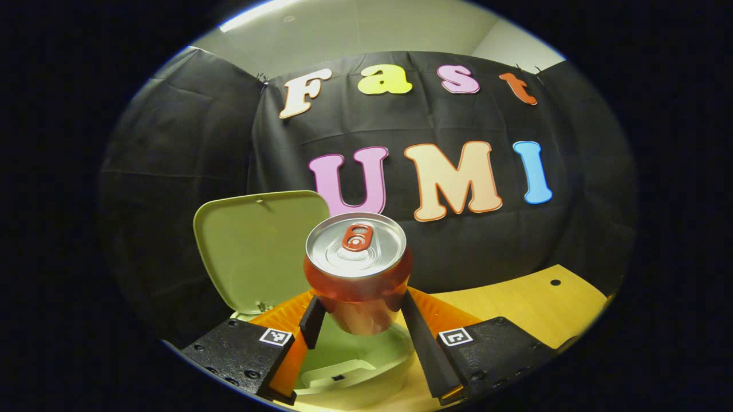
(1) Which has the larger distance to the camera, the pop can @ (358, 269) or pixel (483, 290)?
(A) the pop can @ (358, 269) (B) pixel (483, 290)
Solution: B
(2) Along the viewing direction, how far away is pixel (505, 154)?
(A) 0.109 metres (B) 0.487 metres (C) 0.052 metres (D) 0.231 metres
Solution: B
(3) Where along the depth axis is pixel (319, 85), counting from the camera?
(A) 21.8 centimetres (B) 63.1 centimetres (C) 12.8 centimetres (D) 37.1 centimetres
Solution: B
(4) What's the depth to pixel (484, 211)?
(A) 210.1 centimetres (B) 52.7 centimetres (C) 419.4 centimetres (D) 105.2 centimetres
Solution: B
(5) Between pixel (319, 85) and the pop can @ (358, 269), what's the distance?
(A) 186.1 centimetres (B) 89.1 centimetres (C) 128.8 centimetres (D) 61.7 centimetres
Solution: B
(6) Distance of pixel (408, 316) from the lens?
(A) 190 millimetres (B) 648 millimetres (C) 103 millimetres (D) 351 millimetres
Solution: C
